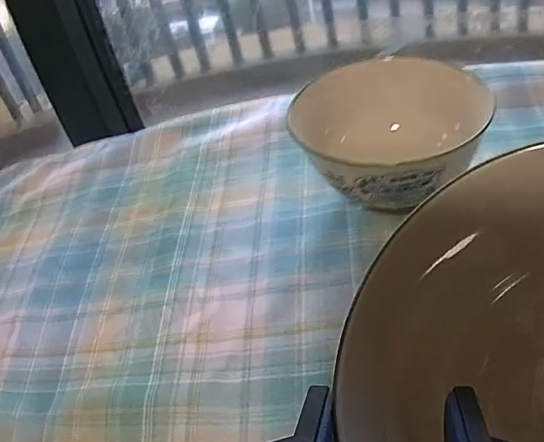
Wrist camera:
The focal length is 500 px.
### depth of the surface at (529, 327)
13.0 centimeters

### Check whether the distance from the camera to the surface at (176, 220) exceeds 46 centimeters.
no

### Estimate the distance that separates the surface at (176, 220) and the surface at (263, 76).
34.3 centimeters

